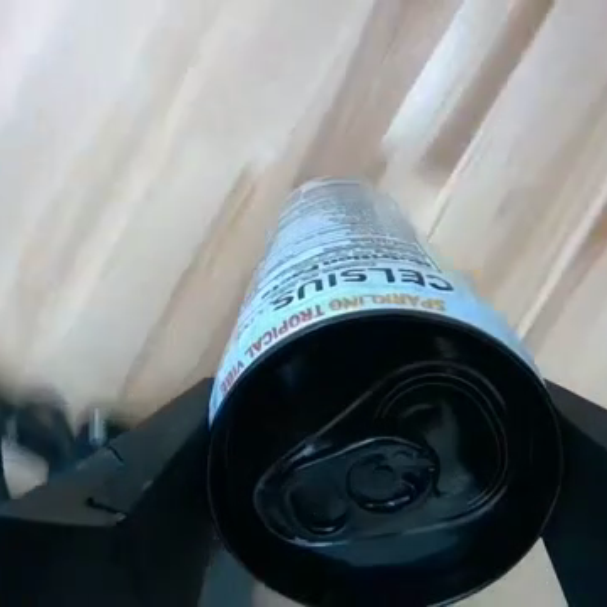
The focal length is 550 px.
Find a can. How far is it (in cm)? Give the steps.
Position in the image: (383, 478)
Edge pixels: (213, 392), (547, 392)
Size in pixels = 547 − 213 = 334 px
Physical size ≈ 5.2 cm
Depth = focal length × physical size / size in pixels = 550 × 5.2 / 334 = 8.6 cm
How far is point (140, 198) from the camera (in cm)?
29.1
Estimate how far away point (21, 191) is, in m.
0.285
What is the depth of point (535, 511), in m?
0.088
